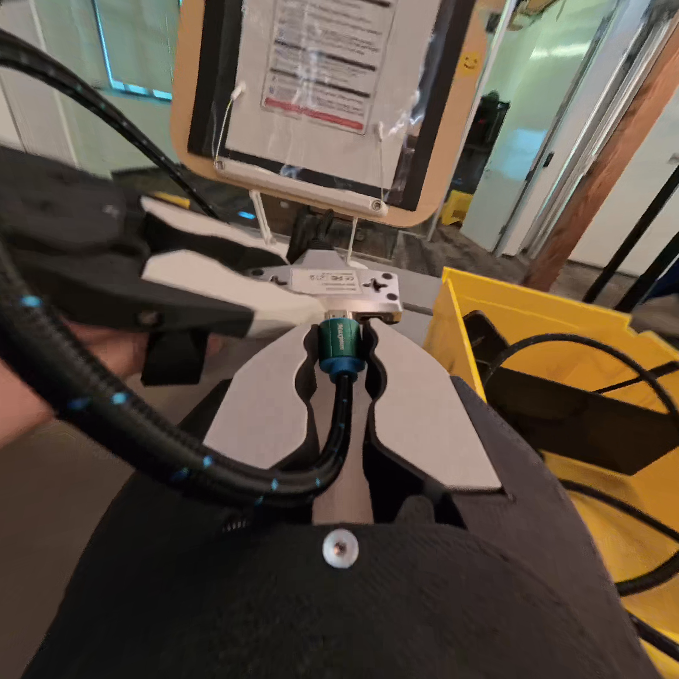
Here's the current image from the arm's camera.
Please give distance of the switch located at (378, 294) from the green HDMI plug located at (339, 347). 6.5 cm.
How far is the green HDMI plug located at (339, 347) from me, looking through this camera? 12.5 cm.
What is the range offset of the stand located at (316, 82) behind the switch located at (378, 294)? 16.6 cm.
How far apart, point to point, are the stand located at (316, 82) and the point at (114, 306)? 38.0 cm.
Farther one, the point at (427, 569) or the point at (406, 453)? The point at (406, 453).
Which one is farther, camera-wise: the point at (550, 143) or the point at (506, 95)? The point at (506, 95).
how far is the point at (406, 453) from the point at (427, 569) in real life 2.5 cm.
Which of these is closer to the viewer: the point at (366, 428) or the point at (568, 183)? The point at (366, 428).
